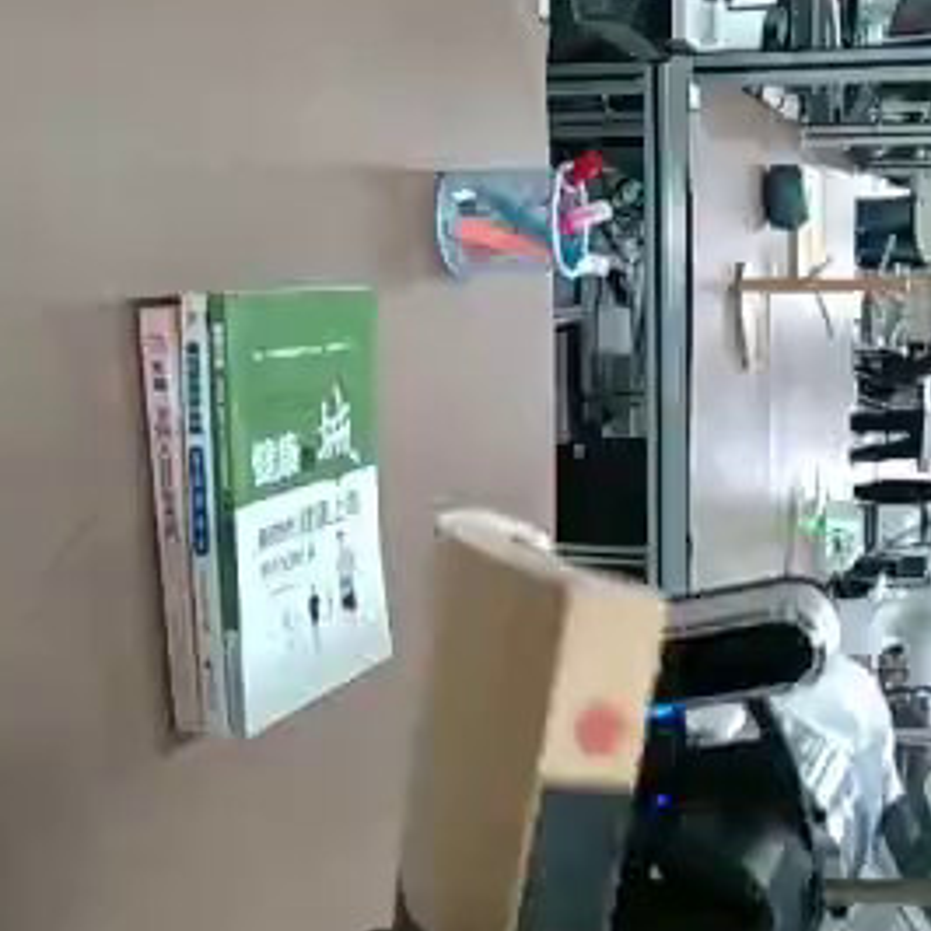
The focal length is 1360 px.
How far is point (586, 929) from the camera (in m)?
0.129
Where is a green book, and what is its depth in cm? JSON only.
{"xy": [288, 351], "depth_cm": 75.2}
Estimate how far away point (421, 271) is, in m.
1.035
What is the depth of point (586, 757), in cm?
12.4
